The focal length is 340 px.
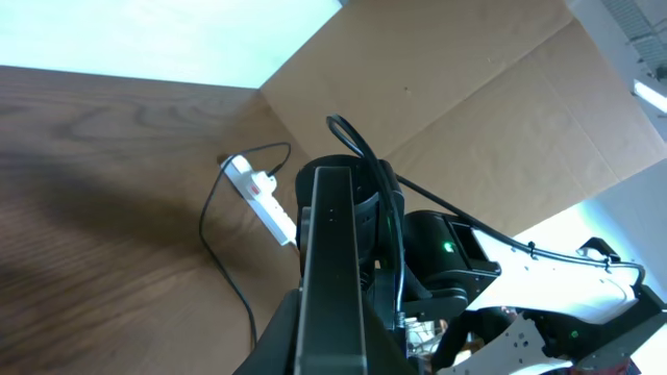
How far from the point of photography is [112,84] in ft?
1.844

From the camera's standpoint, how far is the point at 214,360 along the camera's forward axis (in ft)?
1.385

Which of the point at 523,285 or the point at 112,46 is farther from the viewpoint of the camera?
the point at 112,46

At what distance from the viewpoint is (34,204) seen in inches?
14.17

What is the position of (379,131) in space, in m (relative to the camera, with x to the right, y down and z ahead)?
(0.129, -0.166, 1.004)

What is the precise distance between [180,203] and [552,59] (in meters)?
0.915

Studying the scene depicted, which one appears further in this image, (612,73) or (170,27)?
(612,73)

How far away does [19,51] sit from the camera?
431mm

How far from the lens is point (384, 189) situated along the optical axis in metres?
0.211

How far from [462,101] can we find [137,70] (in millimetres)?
774

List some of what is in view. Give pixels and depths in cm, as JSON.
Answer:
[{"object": "cardboard wall", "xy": [500, 115], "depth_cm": 90.5}]

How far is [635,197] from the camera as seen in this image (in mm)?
2776

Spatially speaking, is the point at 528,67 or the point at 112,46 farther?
the point at 528,67

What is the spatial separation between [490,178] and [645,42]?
3047 mm

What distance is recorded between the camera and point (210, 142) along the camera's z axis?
696mm

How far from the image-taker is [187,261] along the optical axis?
47.8 centimetres

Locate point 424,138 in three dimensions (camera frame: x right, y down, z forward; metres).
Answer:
(0.254, -0.143, 0.973)

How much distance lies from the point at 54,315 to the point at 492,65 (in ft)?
3.232
